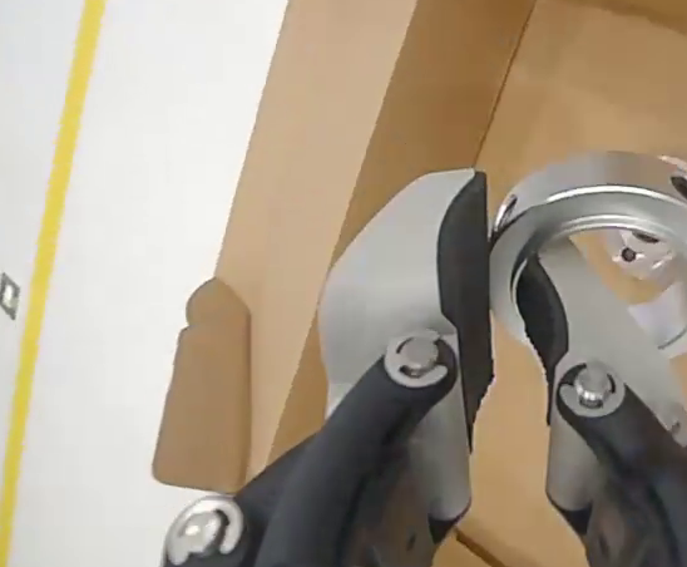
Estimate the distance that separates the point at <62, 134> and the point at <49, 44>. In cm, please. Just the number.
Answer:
27
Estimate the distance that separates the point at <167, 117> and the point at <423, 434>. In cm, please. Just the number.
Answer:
166
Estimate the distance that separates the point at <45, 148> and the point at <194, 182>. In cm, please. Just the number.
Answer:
68
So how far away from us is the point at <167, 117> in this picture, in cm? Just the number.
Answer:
162
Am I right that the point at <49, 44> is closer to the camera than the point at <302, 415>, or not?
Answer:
no
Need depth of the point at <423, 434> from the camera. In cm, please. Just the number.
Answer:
9
